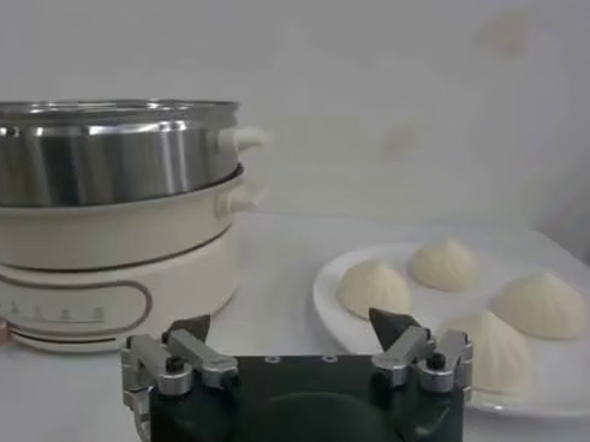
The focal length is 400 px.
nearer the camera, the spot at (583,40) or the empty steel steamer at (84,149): The empty steel steamer at (84,149).
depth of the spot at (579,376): 35.3 cm.
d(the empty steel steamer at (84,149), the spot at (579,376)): 45.4 cm.
